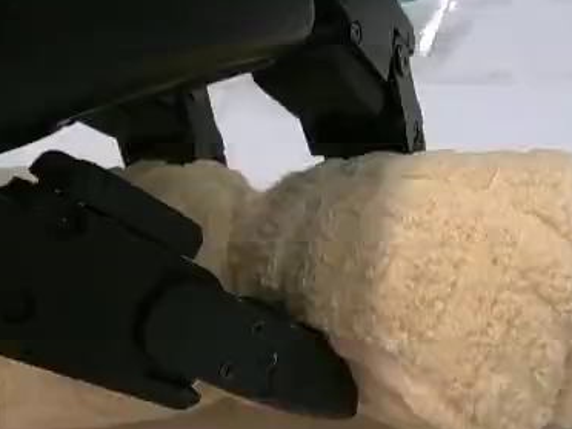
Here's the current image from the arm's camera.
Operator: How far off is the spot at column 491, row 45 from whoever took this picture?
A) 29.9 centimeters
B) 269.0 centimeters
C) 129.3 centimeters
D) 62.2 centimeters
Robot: A
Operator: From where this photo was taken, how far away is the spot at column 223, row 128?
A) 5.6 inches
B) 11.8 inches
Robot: B
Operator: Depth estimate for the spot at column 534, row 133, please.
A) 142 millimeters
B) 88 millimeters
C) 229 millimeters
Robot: C
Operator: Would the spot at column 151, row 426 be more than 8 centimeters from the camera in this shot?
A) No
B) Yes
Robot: B
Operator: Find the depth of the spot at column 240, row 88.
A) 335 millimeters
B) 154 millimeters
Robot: A
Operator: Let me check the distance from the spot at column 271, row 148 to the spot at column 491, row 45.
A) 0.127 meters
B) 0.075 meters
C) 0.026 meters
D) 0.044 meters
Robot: A
